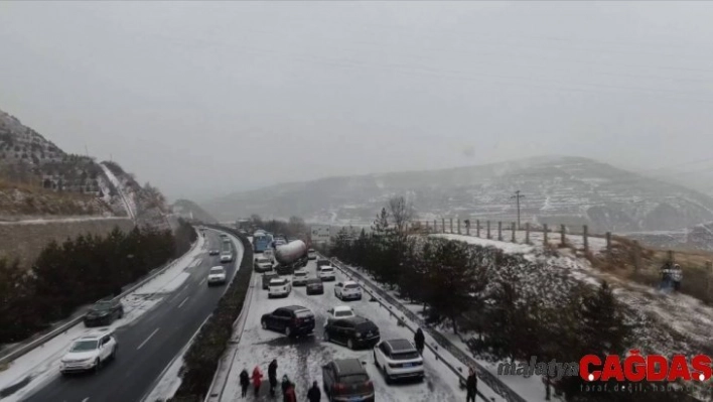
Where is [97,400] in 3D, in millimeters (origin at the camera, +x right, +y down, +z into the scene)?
(-9329, 7173, 17000)

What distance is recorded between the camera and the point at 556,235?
3450cm

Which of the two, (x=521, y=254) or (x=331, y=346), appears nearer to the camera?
(x=331, y=346)

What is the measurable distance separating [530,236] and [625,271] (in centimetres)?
1255

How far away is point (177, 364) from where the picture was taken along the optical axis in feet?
69.3

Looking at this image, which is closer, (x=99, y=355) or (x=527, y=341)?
(x=527, y=341)

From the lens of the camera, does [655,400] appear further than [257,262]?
No

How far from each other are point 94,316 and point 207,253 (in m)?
50.1

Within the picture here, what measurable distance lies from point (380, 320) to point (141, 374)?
13.1 m

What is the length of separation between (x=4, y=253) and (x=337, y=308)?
25891 millimetres

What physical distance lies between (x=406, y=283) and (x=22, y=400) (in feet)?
70.1

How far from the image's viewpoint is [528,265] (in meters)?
26.1

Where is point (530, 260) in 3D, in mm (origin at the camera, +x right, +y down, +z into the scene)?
(9759, 3338, 26547)

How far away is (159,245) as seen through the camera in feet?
193

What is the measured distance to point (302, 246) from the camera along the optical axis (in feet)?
195

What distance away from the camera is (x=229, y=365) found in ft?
65.7

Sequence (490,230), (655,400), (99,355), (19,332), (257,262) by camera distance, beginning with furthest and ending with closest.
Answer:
(257,262) > (490,230) > (19,332) > (99,355) > (655,400)

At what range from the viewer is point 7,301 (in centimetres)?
2495

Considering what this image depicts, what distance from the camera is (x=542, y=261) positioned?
25.7 m

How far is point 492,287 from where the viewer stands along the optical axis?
25.2 meters

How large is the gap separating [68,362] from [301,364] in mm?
9799

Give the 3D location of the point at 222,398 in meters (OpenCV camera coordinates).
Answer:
(-4.71, 6.92, 16.56)

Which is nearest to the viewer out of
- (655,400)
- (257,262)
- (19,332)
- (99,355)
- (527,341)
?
(655,400)
